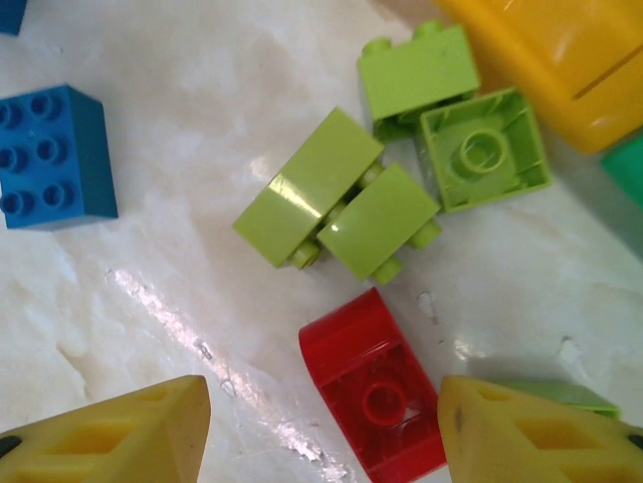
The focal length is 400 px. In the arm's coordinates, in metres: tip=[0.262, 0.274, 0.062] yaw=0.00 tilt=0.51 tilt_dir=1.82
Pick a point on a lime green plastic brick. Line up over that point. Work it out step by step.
Lime green plastic brick: pixel (416, 75)
Where the gripper would land: (336, 363)
Gap right in the picture ~ 0.024 m
Gap up in the picture ~ 0.085 m
Picture right, in the arm's axes = (cos(yaw), sin(yaw)) = (cos(0.00), sin(0.00)) = (1.000, 0.000)
Picture up, in the arm's axes = (-sin(yaw), cos(yaw)) = (0.000, 1.000)
Move = gap right * picture right + gap up * picture up = 0.024 * (1.000, 0.000) + 0.085 * (0.000, 1.000) = (0.024, 0.085) m
Target = tip + move = (0.262, 0.274) + (0.024, 0.085) = (0.286, 0.359) m
Distance to move = sqrt(0.024**2 + 0.085**2) = 0.088 m
Lined up before moving (within 0.02 m)? 0.088 >= 0.02, so no
